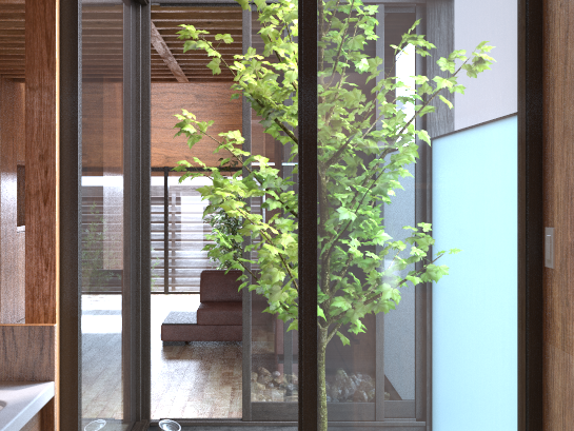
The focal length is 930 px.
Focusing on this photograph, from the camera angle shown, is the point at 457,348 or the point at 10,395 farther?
the point at 457,348

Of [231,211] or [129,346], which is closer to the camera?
[231,211]

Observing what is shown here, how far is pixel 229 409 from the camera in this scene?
5396mm

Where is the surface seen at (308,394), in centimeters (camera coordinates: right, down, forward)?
(7, 57, 301)

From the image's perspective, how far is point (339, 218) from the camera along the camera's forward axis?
3020 millimetres

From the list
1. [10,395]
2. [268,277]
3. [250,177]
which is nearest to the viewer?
[10,395]

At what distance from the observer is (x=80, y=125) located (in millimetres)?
3042

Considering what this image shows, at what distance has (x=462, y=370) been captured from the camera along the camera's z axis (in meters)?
3.05

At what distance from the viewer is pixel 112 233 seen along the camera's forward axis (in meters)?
4.19

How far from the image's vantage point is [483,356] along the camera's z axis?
120 inches

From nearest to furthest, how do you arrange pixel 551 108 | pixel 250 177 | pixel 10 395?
pixel 10 395 → pixel 551 108 → pixel 250 177

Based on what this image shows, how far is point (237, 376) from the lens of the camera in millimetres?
6343

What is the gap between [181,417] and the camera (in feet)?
17.0

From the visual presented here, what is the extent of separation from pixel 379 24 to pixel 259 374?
2.61 meters

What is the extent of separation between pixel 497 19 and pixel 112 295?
2.12 metres

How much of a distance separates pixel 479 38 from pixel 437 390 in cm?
114

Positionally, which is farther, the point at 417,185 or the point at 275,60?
the point at 275,60

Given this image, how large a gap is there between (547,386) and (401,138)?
91 cm

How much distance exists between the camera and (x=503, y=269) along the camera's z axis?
3043 mm

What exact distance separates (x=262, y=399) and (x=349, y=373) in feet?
7.10

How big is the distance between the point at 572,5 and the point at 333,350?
128cm

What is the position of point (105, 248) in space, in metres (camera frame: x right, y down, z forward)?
(-0.78, 0.14, 4.01)

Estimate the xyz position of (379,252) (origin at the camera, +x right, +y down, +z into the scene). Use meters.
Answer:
(0.30, 0.12, 3.03)
